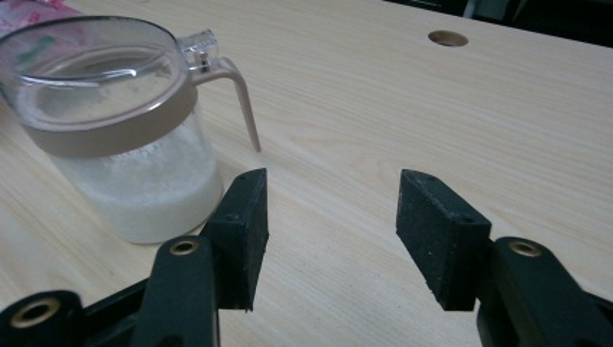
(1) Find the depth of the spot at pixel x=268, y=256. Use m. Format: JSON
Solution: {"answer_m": 0.190}
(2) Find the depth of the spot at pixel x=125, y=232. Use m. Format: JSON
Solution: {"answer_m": 0.183}
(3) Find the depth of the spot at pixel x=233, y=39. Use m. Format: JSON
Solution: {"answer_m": 0.396}
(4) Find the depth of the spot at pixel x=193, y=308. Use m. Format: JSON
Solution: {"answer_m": 0.051}
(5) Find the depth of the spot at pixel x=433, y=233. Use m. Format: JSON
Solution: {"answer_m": 0.079}
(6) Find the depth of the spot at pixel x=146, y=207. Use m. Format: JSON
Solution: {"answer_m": 0.169}
